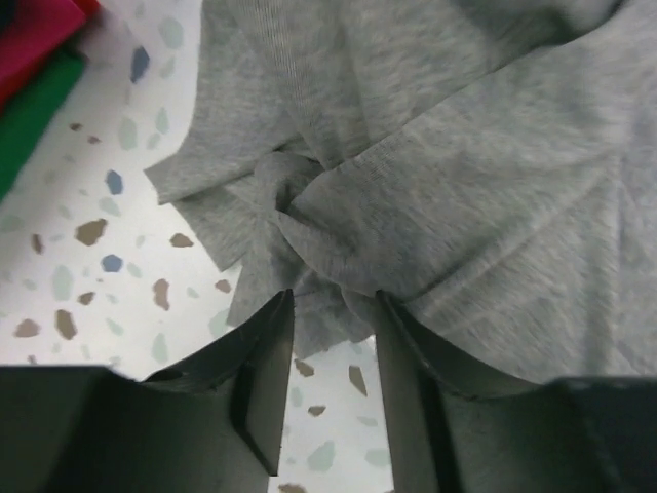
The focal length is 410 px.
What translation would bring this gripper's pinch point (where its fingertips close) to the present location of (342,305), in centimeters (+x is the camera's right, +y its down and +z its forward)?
(0.4, 0.7, 4.4)

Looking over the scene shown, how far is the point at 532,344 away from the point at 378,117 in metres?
0.105

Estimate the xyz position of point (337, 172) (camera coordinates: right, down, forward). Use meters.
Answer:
(0.000, -0.032, 0.161)

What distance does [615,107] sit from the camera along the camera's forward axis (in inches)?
5.36

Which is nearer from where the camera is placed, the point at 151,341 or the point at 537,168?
the point at 537,168

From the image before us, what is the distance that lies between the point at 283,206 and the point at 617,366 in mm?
151

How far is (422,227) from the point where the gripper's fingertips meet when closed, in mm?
45

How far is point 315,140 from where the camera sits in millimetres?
172

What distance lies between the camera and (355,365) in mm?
221

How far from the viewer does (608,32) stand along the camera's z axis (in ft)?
0.443

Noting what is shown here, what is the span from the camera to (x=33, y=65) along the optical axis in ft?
0.735

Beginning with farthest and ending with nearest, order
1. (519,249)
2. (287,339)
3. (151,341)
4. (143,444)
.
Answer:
(151,341) > (519,249) > (287,339) > (143,444)

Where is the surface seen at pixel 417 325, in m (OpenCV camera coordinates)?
(0.022, 0.019, 0.108)

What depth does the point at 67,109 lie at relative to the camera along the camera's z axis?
0.257m

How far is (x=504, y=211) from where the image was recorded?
149mm

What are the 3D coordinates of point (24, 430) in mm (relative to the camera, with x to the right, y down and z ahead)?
(-24, 14, 31)

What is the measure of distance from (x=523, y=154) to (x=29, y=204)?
0.989ft

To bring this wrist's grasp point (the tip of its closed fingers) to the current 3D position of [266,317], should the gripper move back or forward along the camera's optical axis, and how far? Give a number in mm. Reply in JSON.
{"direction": "back", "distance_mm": 38}

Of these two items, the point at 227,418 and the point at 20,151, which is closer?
the point at 227,418

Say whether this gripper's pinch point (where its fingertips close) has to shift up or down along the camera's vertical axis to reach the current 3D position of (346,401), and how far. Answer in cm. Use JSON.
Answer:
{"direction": "down", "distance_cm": 6.4}

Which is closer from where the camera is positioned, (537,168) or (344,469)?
(537,168)

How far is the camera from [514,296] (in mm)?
153

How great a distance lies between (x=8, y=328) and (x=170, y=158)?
0.590 feet

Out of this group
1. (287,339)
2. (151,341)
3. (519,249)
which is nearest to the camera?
(287,339)

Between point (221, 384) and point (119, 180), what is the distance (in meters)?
0.229

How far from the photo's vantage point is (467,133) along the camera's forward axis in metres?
0.145

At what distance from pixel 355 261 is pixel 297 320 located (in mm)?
56
